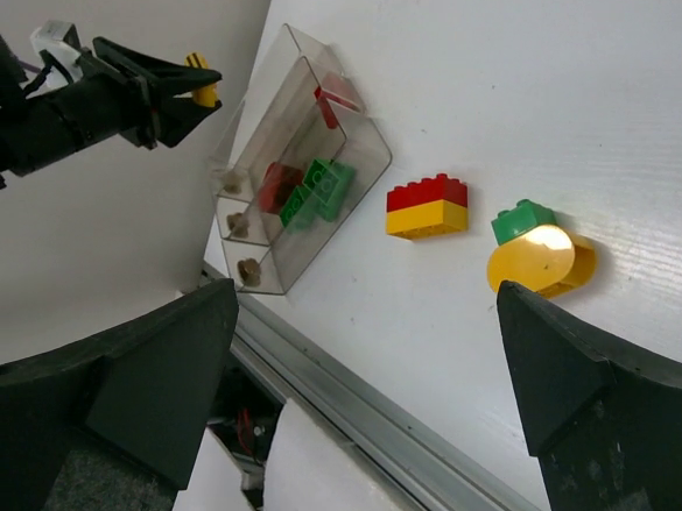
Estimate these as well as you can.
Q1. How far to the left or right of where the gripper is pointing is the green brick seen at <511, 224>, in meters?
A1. Right by 0.090 meters

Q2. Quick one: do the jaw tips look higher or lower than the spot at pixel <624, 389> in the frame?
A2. Higher

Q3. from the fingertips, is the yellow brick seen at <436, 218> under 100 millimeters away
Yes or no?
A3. No

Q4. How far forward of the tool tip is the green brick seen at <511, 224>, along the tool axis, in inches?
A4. 4.7 inches

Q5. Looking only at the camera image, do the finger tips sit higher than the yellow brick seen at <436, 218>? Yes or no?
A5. No

